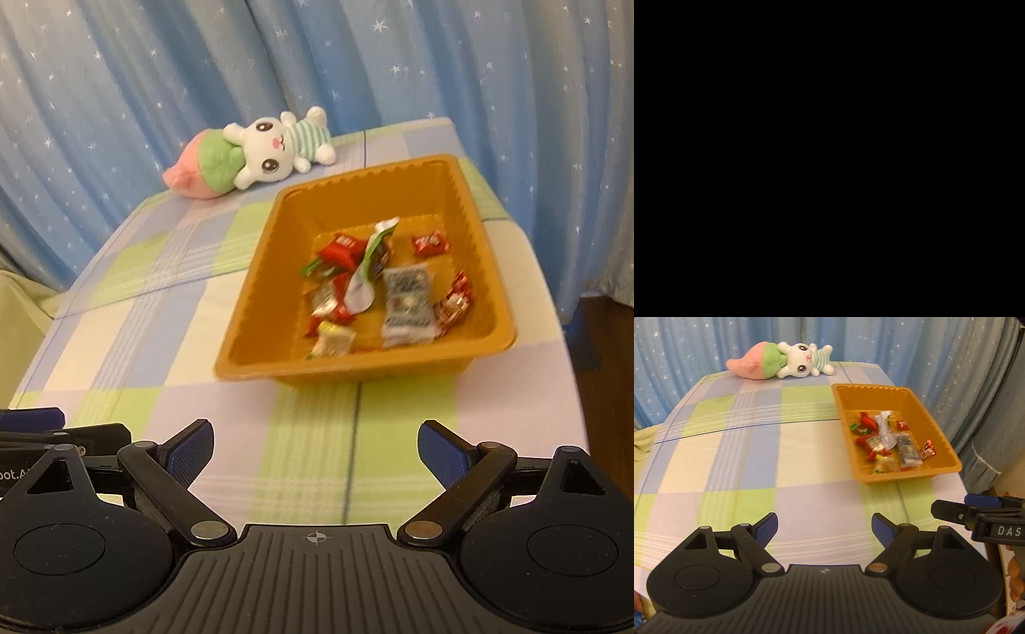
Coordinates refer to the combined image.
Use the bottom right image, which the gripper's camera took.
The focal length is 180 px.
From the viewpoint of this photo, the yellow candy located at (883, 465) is 32 cm away.
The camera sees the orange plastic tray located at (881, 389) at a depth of 41 cm.
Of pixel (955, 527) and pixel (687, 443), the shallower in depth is pixel (955, 527).
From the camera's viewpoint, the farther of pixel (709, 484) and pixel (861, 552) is pixel (709, 484).
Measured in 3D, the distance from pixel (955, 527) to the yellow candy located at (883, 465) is 19 cm.
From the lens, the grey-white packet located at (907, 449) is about 34 cm away.
